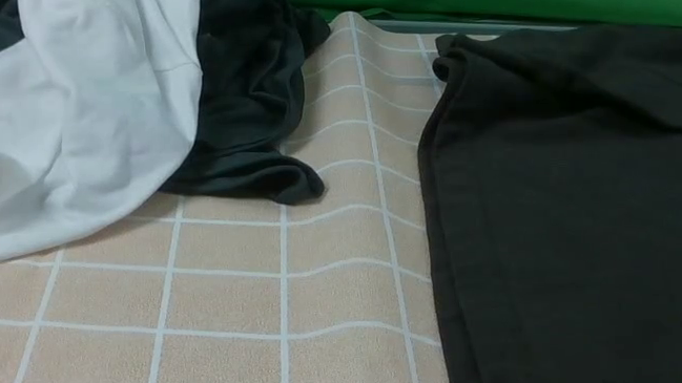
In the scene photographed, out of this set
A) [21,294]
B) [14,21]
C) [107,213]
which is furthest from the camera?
[14,21]

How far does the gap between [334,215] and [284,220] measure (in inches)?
0.92

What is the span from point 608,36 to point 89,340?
366 millimetres

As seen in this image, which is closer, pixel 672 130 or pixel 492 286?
pixel 492 286

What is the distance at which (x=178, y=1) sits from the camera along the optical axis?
0.48 meters

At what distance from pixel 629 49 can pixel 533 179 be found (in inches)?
5.48

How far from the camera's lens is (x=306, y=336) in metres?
0.36

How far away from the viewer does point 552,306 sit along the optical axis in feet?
1.27

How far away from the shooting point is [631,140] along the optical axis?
51.4 centimetres

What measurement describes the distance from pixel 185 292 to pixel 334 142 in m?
0.15

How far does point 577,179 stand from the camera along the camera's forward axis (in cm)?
47.5

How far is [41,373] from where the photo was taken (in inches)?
12.84

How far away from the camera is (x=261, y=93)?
1.644 feet

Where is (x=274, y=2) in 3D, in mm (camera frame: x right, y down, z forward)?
(-38, -108, 549)

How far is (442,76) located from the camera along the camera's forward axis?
1.832ft

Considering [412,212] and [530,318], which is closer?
[530,318]

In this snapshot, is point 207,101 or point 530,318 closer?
point 530,318

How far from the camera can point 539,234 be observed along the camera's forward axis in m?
0.43

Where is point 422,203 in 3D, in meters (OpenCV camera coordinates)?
(0.038, 0.006, 0.448)

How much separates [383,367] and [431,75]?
26.3 centimetres

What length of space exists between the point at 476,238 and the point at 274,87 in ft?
0.47

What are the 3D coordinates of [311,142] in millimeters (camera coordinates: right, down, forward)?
(-15, -25, 490)

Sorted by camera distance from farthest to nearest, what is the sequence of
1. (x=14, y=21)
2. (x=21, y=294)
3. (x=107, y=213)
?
(x=14, y=21)
(x=107, y=213)
(x=21, y=294)
